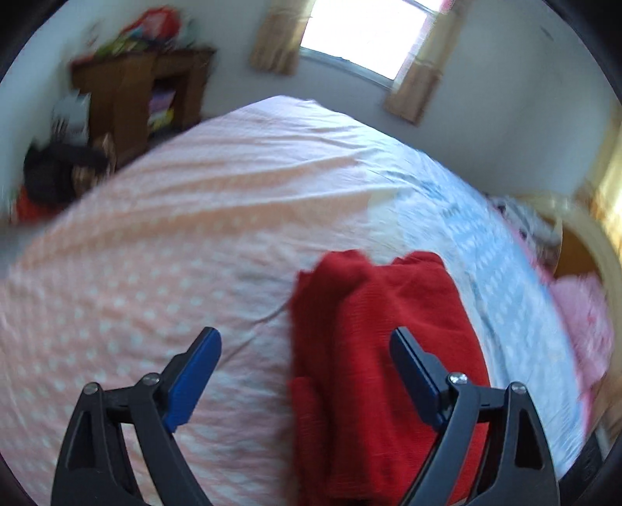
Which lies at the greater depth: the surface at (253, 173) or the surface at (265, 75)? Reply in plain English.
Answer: The surface at (265, 75).
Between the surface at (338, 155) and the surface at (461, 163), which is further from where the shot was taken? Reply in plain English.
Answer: The surface at (461, 163) sits farther back.
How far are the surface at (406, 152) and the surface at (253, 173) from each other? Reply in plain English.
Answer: approx 0.944 m
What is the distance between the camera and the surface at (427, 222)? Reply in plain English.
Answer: Its depth is about 0.485 m.
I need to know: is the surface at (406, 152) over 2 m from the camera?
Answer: No
